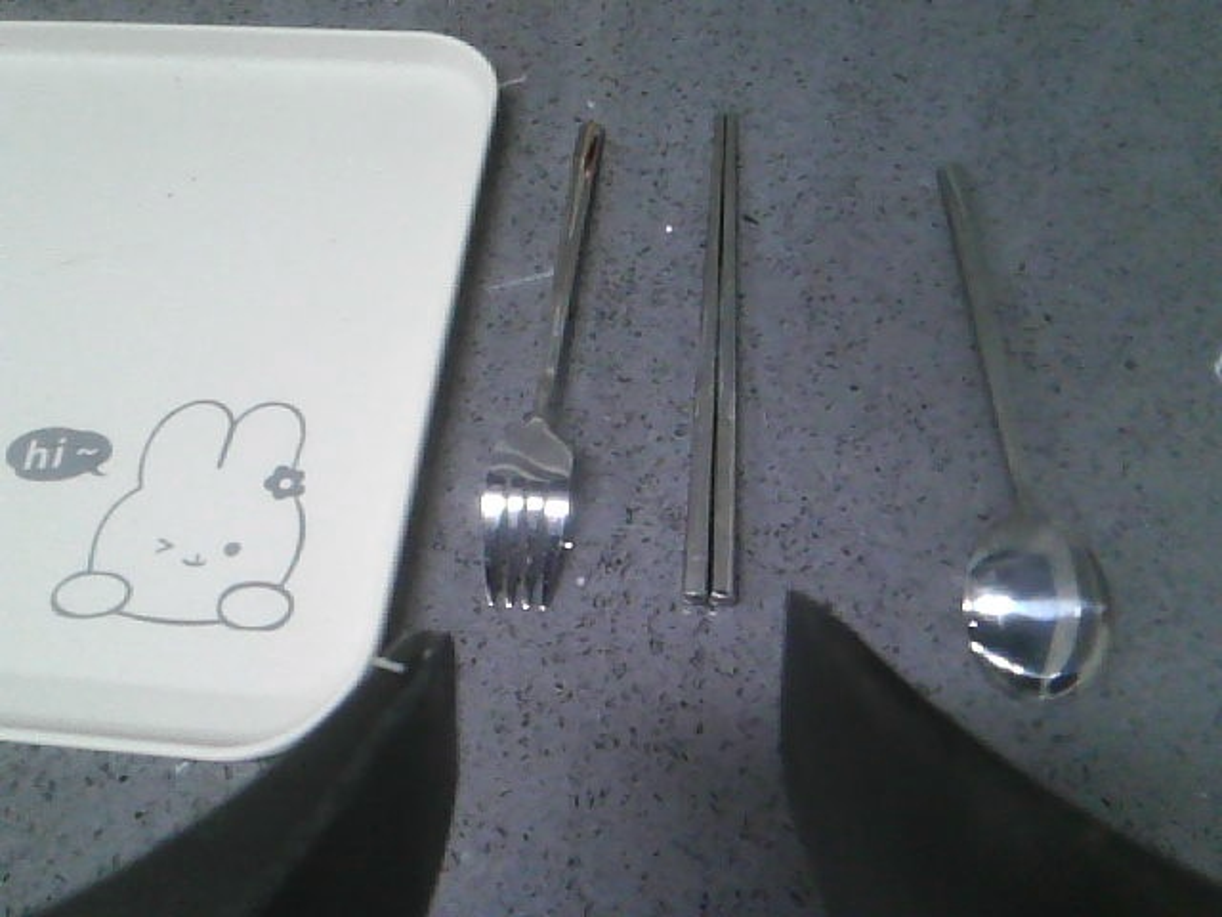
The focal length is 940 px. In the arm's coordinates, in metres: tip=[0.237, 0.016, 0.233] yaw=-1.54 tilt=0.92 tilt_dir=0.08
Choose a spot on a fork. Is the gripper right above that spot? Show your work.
Fork: at (543, 409)
Spot straight below the gripper: (665, 852)
Gap right in the image ≈ -0.031 m
Gap up in the image ≈ 0.121 m
Image right, in the arm's axes = (cos(yaw), sin(yaw)) = (cos(-1.54), sin(-1.54)) = (0.031, -1.000)
Image up, in the arm's axes = (-sin(yaw), cos(yaw)) = (1.000, 0.031)
Move = gap right * image right + gap up * image up = -0.031 * (0.031, -1.000) + 0.121 * (1.000, 0.031) = (0.120, 0.035) m
New position = tip + move = (0.237, 0.016) + (0.120, 0.035) = (0.357, 0.051) m
Distance to move = sqrt(0.120^2 + 0.035^2) = 0.125 m
Lined up (within 0.02 m)? 0.125 >= 0.02, so no
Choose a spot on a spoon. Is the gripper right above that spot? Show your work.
Spoon: at (1037, 602)
Spot straight below the gripper: (665, 852)
Gap right in the image ≈ 0.099 m
Gap up in the image ≈ 0.058 m
Image right, in the arm's axes = (cos(yaw), sin(yaw)) = (cos(-1.54), sin(-1.54)) = (0.031, -1.000)
Image up, in the arm's axes = (-sin(yaw), cos(yaw)) = (1.000, 0.031)
Move = gap right * image right + gap up * image up = 0.099 * (0.031, -1.000) + 0.058 * (1.000, 0.031) = (0.061, -0.097) m
New position = tip + move = (0.237, 0.016) + (0.061, -0.097) = (0.298, -0.081) m
Distance to move = sqrt(0.061^2 + (-0.097)^2) = 0.115 m
Lined up (within 0.02 m)? 0.115 >= 0.02, so no
